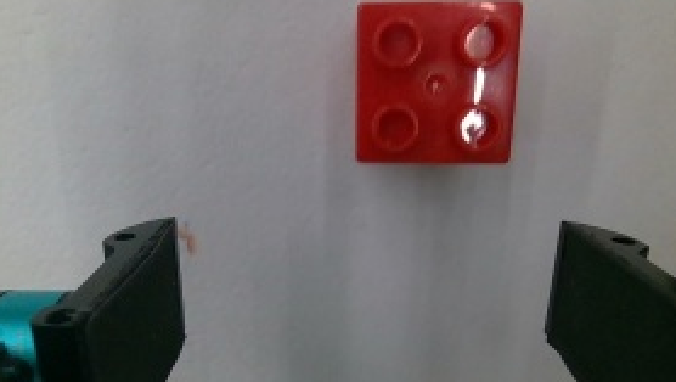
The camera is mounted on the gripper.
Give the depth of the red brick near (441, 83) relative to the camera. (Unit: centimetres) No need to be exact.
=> 10 cm, roughly.
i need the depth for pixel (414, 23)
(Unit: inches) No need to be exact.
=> 4 in, roughly.
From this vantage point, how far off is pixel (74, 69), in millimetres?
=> About 152 mm.
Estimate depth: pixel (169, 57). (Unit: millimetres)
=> I'd estimate 149 mm.
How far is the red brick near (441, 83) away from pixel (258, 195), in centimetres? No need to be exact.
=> Roughly 7 cm.
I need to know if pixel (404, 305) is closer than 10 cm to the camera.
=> No
